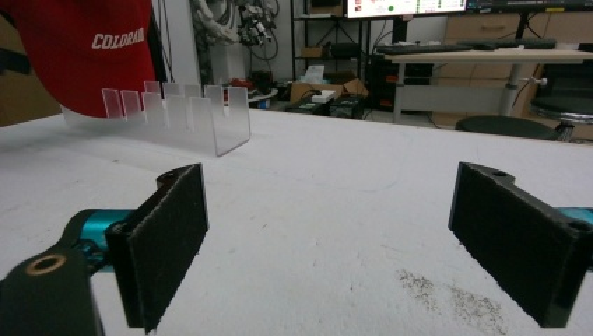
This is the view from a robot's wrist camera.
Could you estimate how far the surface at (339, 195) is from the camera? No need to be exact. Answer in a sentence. The estimated depth of the surface at (339, 195) from the camera is 260mm.
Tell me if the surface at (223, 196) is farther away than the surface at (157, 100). no
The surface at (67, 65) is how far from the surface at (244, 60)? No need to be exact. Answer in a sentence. The segment joining the surface at (244, 60) and the surface at (67, 65) has a length of 3044mm.
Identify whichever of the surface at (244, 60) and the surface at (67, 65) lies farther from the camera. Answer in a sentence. Between the surface at (67, 65) and the surface at (244, 60), the one that lies farther from the camera is the surface at (244, 60).
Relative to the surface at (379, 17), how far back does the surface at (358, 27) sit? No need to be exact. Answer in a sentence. Along the optical axis, the surface at (358, 27) is offset behind the surface at (379, 17) by 1428mm.
